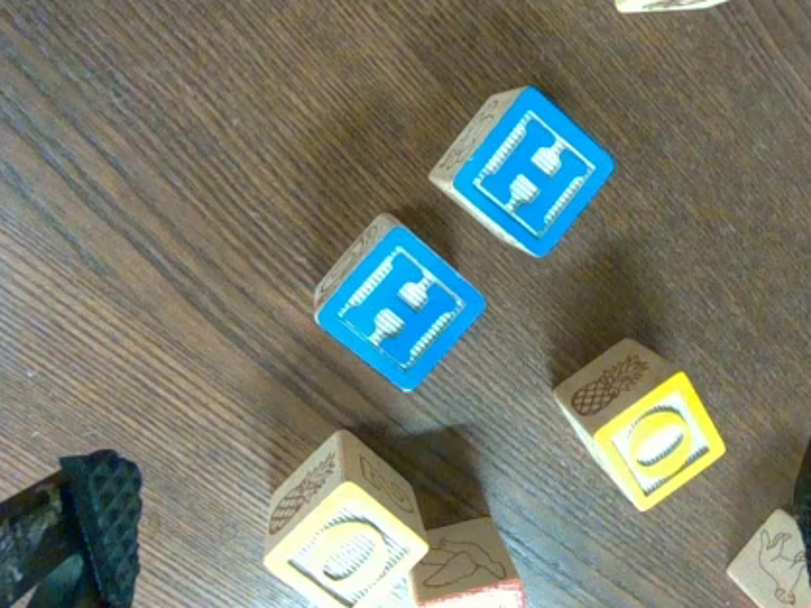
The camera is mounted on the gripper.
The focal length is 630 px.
What's the left-right separation from the fingertips to the block located at 521,171?
18 millimetres right.
What is the vertical displacement of the block located at 521,171 from the gripper axis in the gripper's own frame?
26 millimetres up.
Along the direction of approach, how far does the block located at 521,171 lie ahead of the tips?
72 millimetres.
